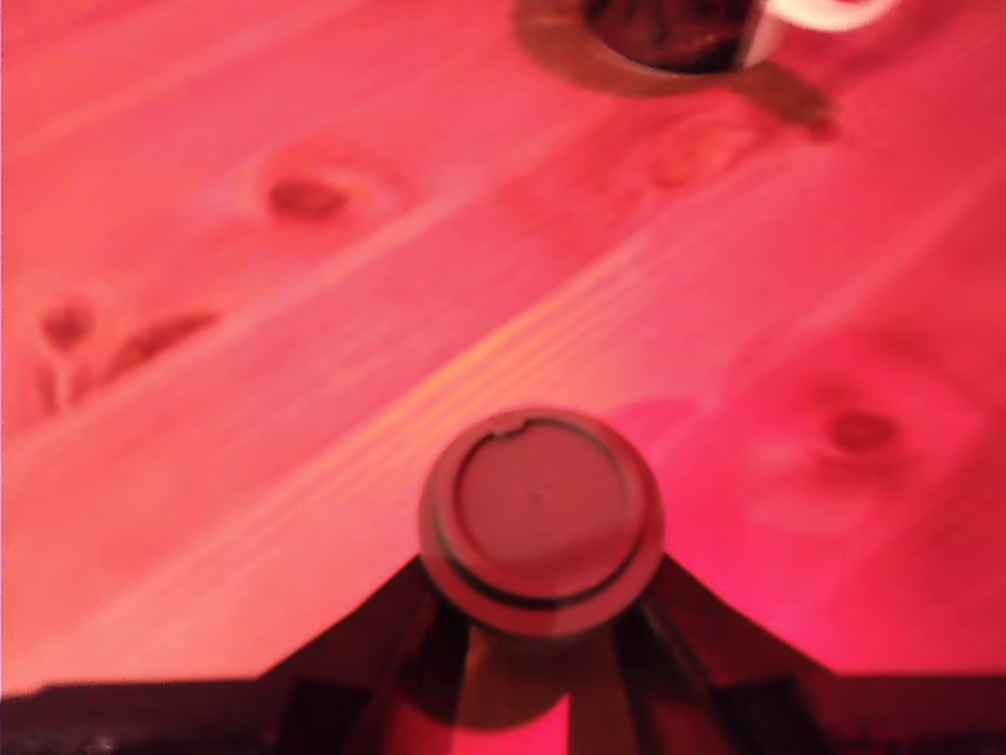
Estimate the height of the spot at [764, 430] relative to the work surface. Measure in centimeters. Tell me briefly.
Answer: Relative to the work surface, the height of the spot at [764, 430] is 0.0 centimetres.
